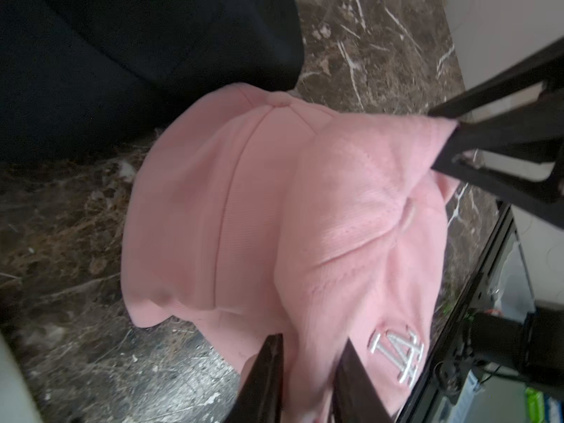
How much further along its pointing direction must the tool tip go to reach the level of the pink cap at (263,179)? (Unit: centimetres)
Around 4.1 centimetres forward.
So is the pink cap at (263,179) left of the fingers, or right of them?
Left for the pink cap at (263,179).
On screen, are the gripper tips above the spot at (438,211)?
No.
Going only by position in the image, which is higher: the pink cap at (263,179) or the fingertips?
The pink cap at (263,179) is higher in the image.
